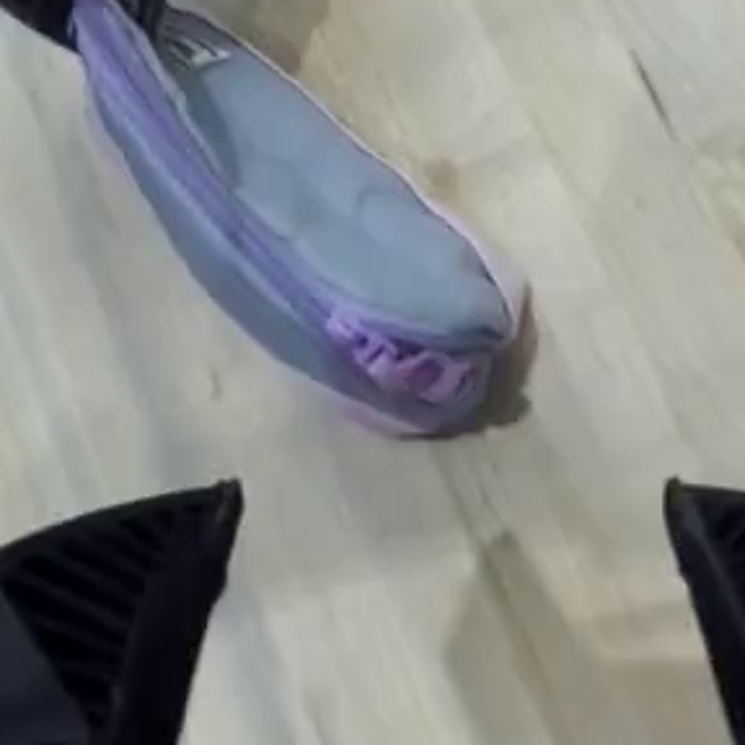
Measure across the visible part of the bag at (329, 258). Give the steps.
Actual span ≈ 18.6 cm
Edges: (73, 34), (487, 397)
Span in the image = √((487 − 73)² + (397 − 34)²) = 551 px
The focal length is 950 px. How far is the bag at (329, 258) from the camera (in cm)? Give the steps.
Depth = focal length × actual span ÷ span in the image = 950 × 18.6 ÷ 551 = 32.1 cm
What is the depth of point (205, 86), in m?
0.343
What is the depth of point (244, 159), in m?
0.325
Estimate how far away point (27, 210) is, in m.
0.442
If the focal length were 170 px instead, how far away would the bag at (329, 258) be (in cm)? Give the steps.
Depth = focal length × actual span ÷ span in the image = 170 × 18.6 ÷ 551 = 5.7 cm
